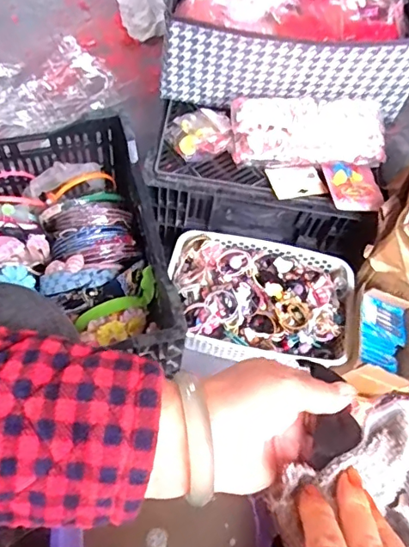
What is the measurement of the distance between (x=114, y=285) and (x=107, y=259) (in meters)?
0.051

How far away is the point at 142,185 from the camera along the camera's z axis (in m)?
0.760

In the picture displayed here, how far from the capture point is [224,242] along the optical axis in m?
0.863

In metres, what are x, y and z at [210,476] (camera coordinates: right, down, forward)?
(0.003, 0.114, 0.286)

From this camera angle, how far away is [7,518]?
0.274 metres

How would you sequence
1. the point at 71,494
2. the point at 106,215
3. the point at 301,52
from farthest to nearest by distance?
the point at 106,215 > the point at 301,52 > the point at 71,494

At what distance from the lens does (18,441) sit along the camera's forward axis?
0.258m

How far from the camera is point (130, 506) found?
0.275 m

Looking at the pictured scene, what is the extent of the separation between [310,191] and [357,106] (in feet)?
0.498

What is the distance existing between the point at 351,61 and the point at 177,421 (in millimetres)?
649

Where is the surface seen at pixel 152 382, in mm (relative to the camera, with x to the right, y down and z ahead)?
(-29, 61, 282)

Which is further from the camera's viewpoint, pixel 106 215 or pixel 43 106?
pixel 43 106

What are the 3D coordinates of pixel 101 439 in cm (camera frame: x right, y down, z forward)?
(-5.4, 8.6, 26.2)

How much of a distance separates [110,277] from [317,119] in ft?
1.301

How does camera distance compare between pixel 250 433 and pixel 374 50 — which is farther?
pixel 374 50

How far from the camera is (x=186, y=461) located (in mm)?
284

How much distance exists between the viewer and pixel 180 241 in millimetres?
846

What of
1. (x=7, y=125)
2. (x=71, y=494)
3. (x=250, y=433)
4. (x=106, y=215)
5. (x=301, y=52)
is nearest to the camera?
(x=71, y=494)

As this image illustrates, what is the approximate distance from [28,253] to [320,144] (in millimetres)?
480

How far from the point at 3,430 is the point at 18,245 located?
55.2 centimetres

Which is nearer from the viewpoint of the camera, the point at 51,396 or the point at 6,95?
the point at 51,396

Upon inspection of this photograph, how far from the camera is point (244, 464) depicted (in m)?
0.296

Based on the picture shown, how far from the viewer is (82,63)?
1.075 metres
